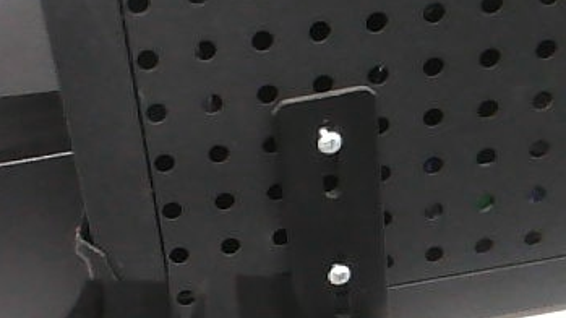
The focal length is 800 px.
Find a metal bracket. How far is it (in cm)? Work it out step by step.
Location: (325, 130)
Endpoints: (286, 225), (381, 216)
Size in the image = √((381 − 286)² + (225 − 216)²) = 95 px
Actual size ≈ 2.9 cm
Distance = focal length × actual size / size in the image = 800 × 2.9 / 95 = 24.4 cm
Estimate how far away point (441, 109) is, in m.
0.233
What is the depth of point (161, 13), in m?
0.212
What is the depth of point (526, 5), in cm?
22.2
